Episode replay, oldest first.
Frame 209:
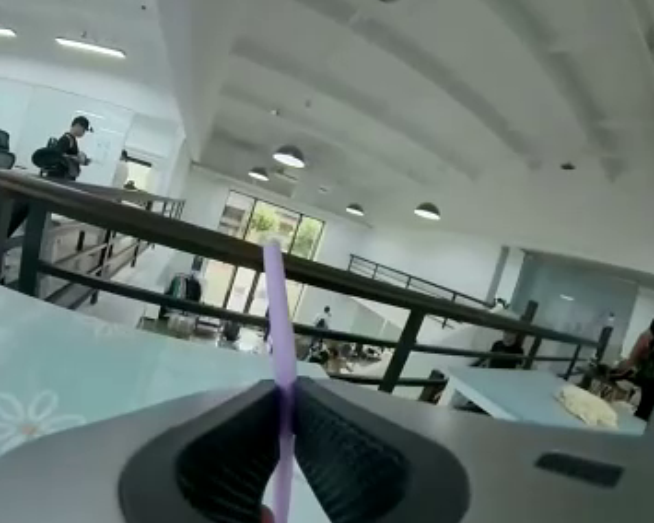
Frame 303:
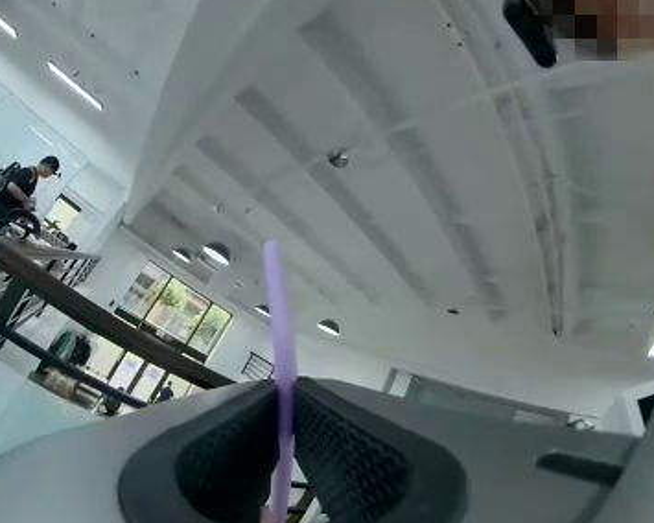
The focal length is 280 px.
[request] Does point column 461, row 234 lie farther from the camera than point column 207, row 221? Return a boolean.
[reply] false
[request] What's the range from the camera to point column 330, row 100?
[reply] 2.62 meters
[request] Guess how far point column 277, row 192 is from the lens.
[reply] 4.53 meters
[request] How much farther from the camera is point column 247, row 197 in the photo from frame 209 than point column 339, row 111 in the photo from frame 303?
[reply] 4.03 meters
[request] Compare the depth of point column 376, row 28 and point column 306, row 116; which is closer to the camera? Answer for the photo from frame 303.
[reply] point column 376, row 28
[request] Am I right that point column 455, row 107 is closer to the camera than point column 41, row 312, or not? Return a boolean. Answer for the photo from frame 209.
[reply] false
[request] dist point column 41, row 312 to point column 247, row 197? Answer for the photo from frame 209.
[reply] 6.70 meters
